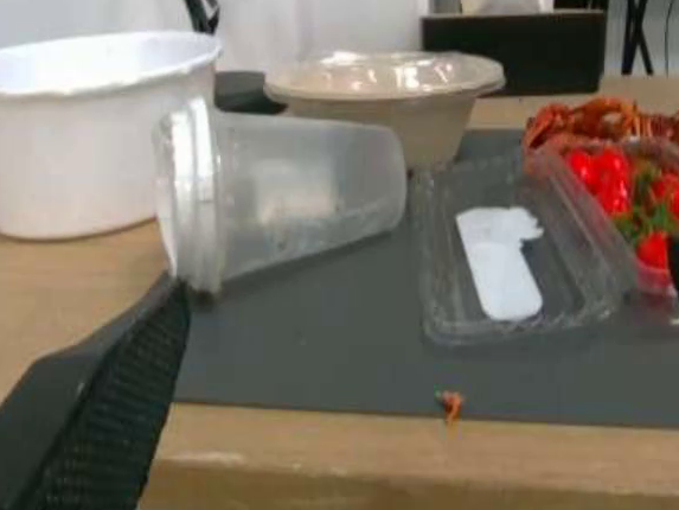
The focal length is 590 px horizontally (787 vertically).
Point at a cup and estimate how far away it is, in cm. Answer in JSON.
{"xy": [256, 190], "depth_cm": 34.4}
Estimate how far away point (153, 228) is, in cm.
44.9
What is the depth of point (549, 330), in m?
0.294
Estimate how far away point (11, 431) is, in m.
0.079
